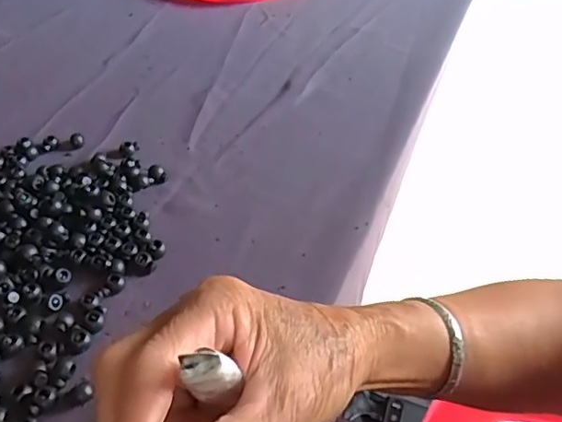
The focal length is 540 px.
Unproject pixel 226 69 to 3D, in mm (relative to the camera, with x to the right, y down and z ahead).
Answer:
(-66, -170, 638)

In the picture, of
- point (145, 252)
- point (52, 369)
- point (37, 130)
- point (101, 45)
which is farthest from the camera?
point (101, 45)

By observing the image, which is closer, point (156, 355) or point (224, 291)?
point (156, 355)

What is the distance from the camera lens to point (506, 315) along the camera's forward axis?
332mm

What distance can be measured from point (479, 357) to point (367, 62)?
45.5 centimetres

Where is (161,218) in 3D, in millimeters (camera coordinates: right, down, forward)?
(-106, 6, 475)

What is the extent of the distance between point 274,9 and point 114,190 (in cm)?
39.1

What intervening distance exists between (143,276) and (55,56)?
381 millimetres

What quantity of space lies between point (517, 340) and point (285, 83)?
1.326 feet

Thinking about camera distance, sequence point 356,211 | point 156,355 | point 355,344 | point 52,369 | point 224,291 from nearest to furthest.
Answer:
point 156,355 < point 224,291 < point 355,344 < point 52,369 < point 356,211

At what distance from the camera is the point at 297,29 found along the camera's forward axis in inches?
28.35

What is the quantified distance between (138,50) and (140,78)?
0.068m

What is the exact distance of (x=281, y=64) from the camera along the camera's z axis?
0.662 m

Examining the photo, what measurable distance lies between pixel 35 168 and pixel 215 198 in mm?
180

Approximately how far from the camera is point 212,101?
23.56 inches

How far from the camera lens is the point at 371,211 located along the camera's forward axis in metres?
0.505

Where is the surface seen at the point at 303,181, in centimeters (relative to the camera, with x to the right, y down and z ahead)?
(2.2, -3.0, 53.2)

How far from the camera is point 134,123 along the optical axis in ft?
1.809

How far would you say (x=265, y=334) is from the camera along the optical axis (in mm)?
224

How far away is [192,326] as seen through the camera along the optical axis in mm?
211

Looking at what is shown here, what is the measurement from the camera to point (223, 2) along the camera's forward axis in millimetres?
762

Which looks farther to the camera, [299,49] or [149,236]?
[299,49]
